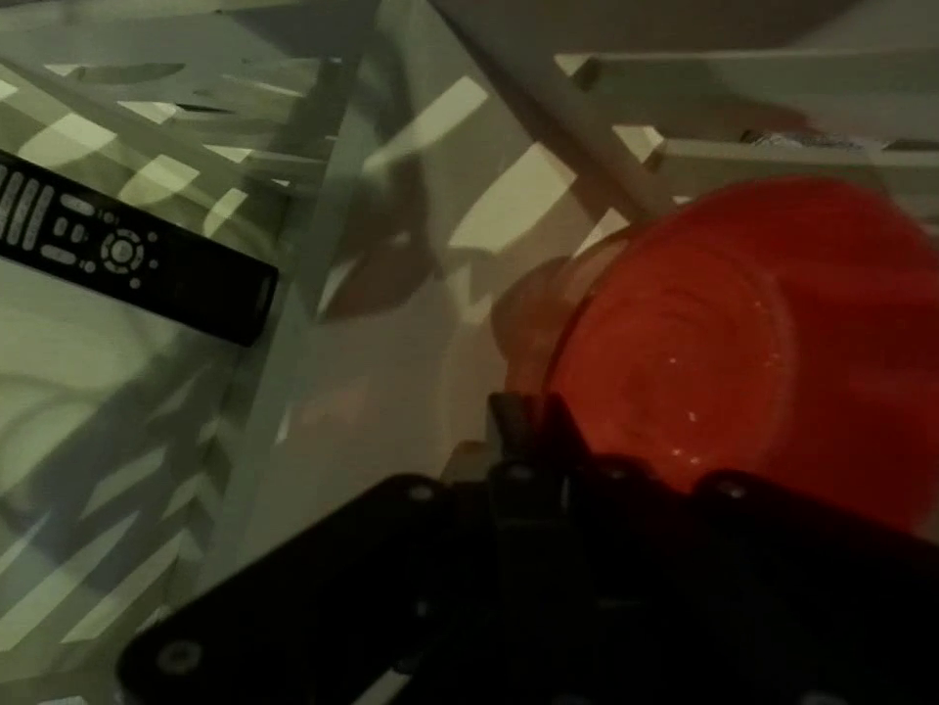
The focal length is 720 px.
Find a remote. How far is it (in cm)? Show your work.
Location: (92, 234)
Edge pixels: (69, 281), (103, 195)
Apparent span = sqrt((103 - 69)^2 + (281 - 195)^2) = 92 px
Physical span ≈ 5.2 cm
Depth = focal length * physical span / apparent span = 720 * 5.2 / 92 = 40.7 cm
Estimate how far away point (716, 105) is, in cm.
18.7
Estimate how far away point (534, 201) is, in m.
0.225
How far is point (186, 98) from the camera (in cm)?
33.8
